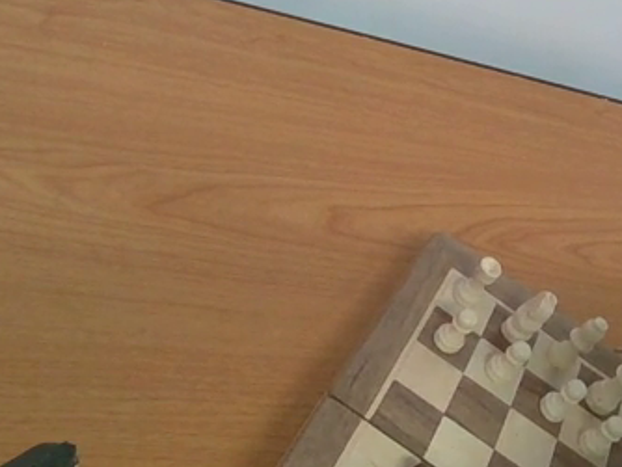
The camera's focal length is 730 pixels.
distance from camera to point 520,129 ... 0.589 metres.
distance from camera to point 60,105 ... 0.438 metres.
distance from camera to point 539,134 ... 0.593 metres.
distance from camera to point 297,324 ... 0.398 metres.
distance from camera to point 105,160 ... 0.424 metres.
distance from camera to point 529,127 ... 0.593 metres.
